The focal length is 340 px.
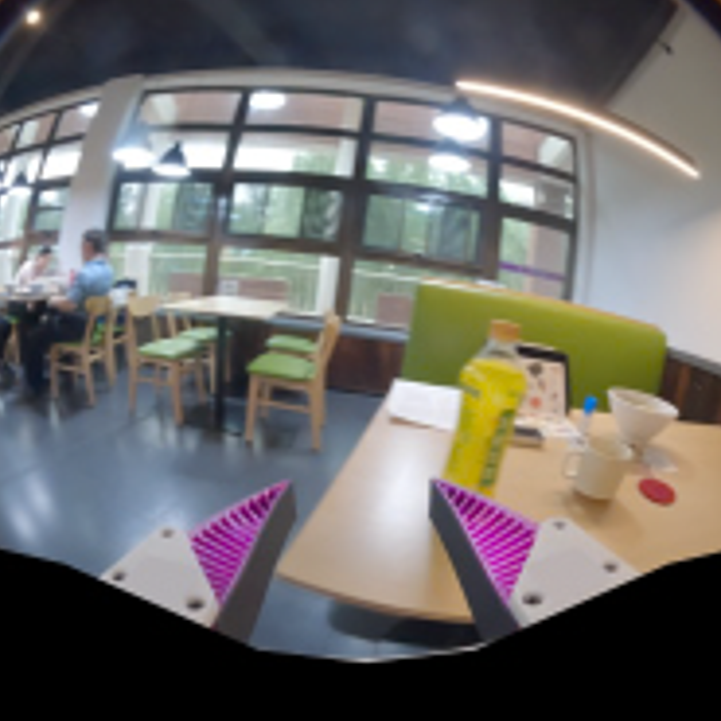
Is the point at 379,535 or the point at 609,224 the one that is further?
the point at 609,224

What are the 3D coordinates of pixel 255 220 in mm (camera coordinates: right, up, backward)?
(-1042, 1371, -3037)

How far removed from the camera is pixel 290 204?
3028 millimetres

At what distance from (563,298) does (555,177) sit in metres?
1.328

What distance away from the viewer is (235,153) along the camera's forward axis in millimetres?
2832

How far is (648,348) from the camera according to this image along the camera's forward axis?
119.7 cm

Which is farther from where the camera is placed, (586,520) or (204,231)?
(204,231)

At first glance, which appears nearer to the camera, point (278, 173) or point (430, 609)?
point (430, 609)

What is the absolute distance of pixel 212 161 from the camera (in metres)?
2.797

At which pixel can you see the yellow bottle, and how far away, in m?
[493, 415], 0.350 m

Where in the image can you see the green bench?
[516, 325]

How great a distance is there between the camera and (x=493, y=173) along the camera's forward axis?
9.365 feet

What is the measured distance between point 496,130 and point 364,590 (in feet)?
12.681

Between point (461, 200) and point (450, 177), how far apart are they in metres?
0.273

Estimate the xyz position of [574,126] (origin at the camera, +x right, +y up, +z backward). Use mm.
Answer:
(2302, 2515, -2408)

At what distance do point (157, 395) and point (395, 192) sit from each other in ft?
9.204

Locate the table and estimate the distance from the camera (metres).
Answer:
(399,535), 0.314 metres

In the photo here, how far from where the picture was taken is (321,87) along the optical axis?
262.4 centimetres

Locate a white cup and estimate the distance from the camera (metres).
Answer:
[645,430], 0.514 metres

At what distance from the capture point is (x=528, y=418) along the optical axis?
71.3 centimetres

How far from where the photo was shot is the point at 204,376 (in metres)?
2.683
